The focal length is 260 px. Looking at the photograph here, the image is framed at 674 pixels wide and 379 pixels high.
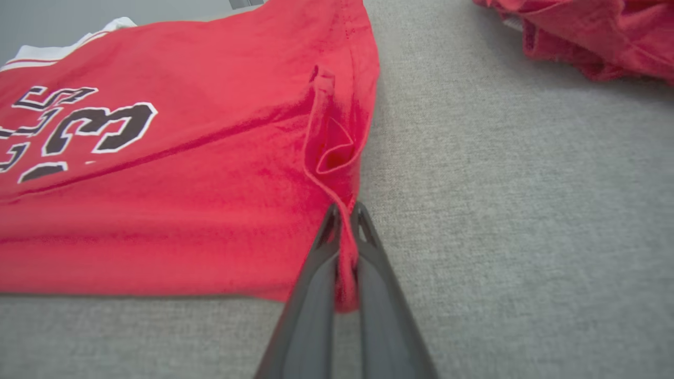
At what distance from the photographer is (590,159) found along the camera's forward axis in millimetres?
112

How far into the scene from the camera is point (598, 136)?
11.8cm

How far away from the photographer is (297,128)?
5.31 inches

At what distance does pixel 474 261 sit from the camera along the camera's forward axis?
0.313 feet

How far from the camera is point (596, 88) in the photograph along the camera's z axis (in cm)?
13.6

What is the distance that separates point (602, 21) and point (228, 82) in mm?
198

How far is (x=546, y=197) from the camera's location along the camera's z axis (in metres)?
0.10

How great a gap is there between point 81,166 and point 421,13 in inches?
10.08

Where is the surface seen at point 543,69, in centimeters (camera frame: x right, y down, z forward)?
(12.3, -7.0, 14.9)

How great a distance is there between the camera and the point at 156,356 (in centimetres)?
9.3

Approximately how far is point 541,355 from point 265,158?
13.0cm

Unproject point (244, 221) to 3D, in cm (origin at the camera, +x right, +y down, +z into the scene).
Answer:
(-4.0, 1.4, 11.2)

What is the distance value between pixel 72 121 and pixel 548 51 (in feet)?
0.98

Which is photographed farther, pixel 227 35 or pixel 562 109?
pixel 227 35

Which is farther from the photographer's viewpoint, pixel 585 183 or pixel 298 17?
pixel 298 17

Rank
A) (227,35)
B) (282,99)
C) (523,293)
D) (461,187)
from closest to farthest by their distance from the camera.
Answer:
(523,293) → (461,187) → (282,99) → (227,35)

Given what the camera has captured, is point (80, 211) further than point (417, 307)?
Yes

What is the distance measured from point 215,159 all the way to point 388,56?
5.11 inches

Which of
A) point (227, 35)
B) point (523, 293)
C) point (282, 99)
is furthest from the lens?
point (227, 35)

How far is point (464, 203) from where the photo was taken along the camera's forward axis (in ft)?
0.35

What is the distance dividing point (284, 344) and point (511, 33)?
22.8cm

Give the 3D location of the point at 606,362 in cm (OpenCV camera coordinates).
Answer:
(8.4, 5.5, 7.5)

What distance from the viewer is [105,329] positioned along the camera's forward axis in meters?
0.10
